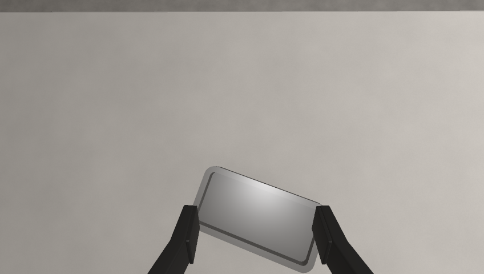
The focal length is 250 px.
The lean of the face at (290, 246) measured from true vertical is 90 deg.
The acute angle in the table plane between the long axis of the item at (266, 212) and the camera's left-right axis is 20 deg.
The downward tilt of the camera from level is 80 deg.
